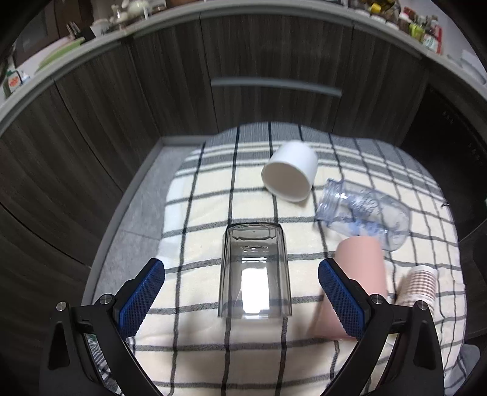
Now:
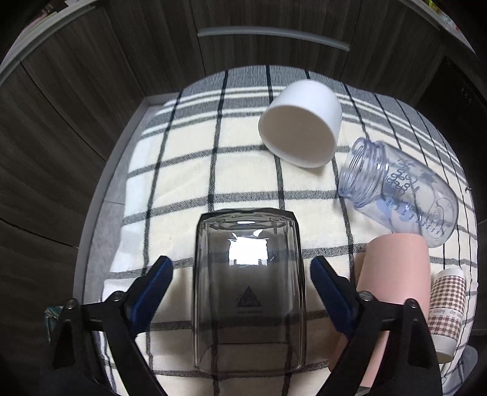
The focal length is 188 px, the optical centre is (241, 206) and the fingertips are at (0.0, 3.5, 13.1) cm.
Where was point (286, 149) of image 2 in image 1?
[279, 189]
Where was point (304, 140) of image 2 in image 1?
[290, 184]
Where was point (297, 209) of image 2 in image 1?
[287, 229]
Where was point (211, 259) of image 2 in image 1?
[232, 260]
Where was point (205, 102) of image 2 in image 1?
[223, 154]
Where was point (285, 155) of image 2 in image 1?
[279, 194]
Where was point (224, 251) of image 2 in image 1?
[239, 254]
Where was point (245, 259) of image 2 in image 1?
[252, 260]
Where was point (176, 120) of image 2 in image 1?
[202, 166]
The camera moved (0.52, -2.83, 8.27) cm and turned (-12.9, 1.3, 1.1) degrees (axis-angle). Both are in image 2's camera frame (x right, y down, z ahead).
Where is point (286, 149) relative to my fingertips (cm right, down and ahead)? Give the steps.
Match in image 1: (279, 189)
Lens distortion: too large to triangulate
Estimated depth: about 16.3 cm
Right of the camera: about 4.1 cm
Down from the camera: about -5.3 cm
From the fingertips = (right, down, depth) - fingertips = (4.1, -5.3, 16.3) - (0.0, 3.5, 13.1) = (4.1, -8.8, 3.2) cm
Between the fingers? no
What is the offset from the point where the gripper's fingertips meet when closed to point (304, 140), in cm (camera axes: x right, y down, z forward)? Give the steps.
Match in image 1: (290, 184)
Lens distortion: too large to triangulate
Estimated depth: about 14.2 cm
Right of the camera: about 5.1 cm
Down from the camera: about -5.5 cm
From the fingertips = (right, down, depth) - fingertips = (5.1, -5.5, 14.2) - (0.0, 3.5, 13.1) = (5.1, -9.0, 1.1) cm
Between the fingers? no
